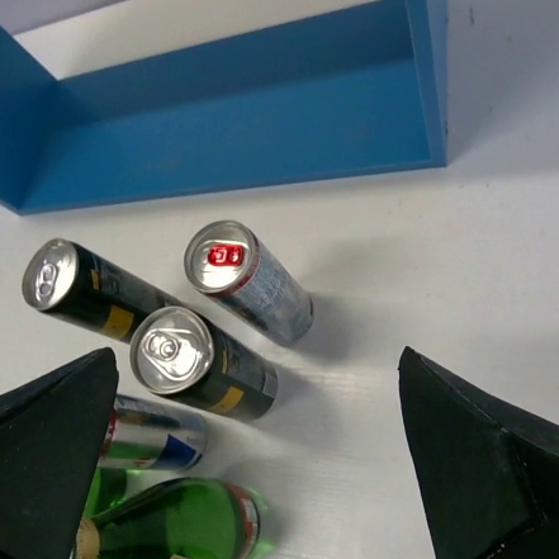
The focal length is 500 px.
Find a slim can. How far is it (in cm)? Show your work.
Position in the image: (230, 266)
Opposite edges: (232, 310), (270, 254)
Size in the image = √((270 - 232)² + (310 - 254)²) = 68 px
True size ≈ 4.7 cm
Depth = focal length × true size / size in the image = 500 × 4.7 / 68 = 34.6 cm
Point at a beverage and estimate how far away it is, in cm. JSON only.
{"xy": [188, 529], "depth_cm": 30.3}
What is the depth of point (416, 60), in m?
0.325
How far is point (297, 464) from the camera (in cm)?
39.3
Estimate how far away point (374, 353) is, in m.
0.399
